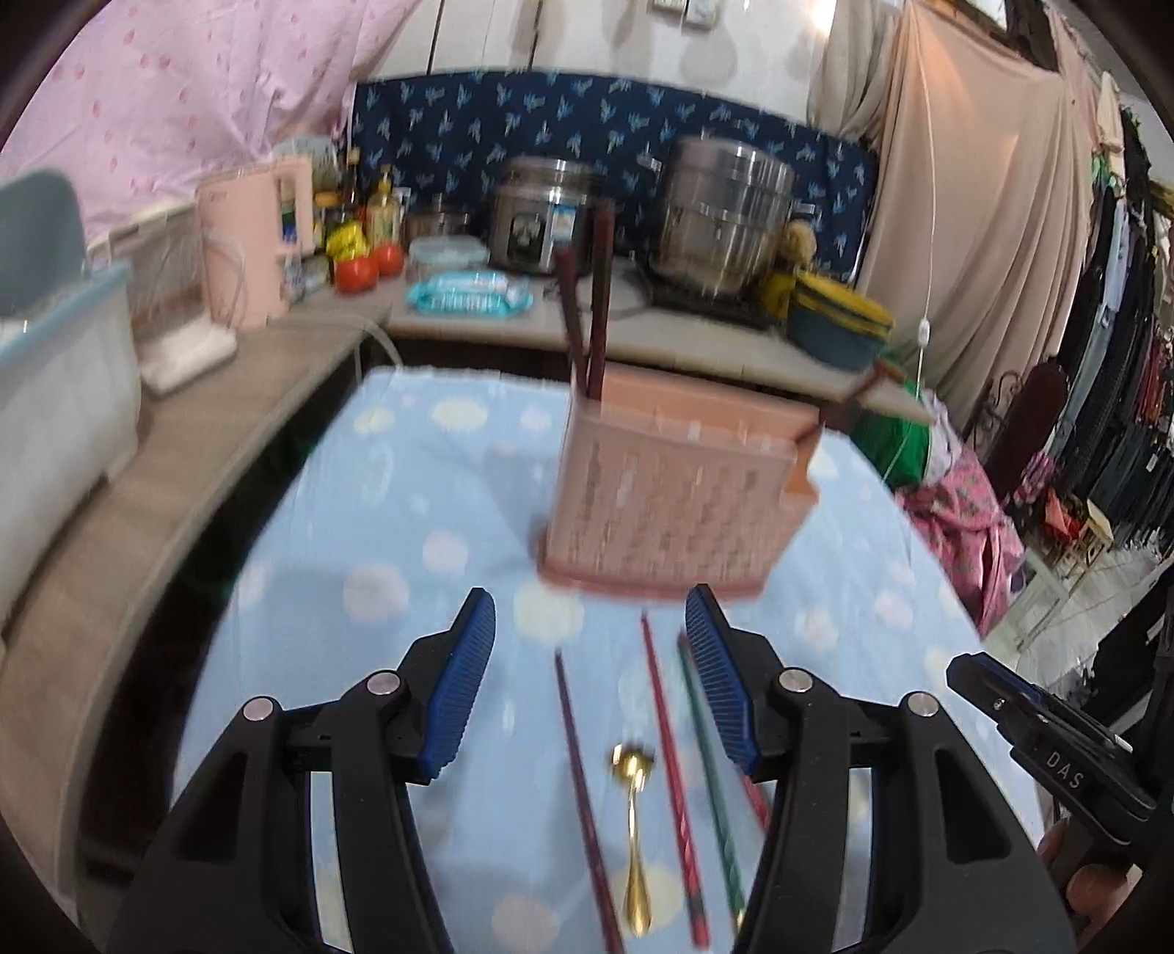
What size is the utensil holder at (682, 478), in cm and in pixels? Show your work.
Physical size ≈ 15.8 cm
Edges: (661, 597), (710, 383)
Size in pixels = √((710 - 661)² + (597 - 383)²) = 220 px
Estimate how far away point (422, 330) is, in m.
0.627
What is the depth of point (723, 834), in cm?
19.2
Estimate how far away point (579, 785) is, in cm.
21.2
